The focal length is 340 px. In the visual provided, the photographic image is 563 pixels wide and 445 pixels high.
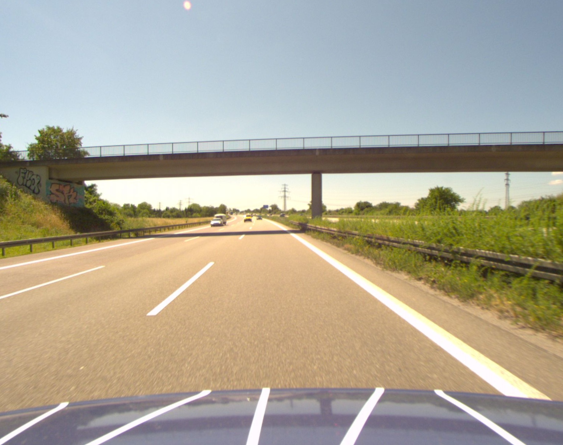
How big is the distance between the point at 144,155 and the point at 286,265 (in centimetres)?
2439

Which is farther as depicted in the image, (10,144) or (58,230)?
(10,144)

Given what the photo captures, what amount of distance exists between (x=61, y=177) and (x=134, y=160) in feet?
31.1

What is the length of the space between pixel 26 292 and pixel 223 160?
24.1 m

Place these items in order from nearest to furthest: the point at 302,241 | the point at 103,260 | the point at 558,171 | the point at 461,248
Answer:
the point at 461,248
the point at 103,260
the point at 302,241
the point at 558,171

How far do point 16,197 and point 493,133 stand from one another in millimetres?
40880

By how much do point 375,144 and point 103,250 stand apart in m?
22.3

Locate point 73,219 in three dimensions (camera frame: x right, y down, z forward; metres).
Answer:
(-20.43, -0.30, 31.89)

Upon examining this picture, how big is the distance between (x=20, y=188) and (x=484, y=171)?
43.5 meters

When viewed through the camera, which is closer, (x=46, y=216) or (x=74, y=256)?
(x=74, y=256)

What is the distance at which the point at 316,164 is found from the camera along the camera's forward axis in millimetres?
31207

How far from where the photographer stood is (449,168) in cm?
3027

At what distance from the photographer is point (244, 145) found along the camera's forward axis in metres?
29.8

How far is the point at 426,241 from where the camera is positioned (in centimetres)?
877

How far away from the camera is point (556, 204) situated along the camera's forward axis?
34821mm

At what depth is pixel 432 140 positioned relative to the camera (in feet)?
93.5

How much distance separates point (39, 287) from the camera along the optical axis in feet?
28.0

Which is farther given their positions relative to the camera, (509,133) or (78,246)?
(509,133)

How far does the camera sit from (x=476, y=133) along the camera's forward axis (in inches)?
1101

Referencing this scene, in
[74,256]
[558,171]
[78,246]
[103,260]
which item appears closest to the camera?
[103,260]

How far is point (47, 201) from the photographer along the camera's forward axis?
31.8 meters

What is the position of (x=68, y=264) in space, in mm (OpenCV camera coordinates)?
(-8557, 1675, 13094)

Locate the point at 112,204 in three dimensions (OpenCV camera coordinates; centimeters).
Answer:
(-2018, -211, 3898)
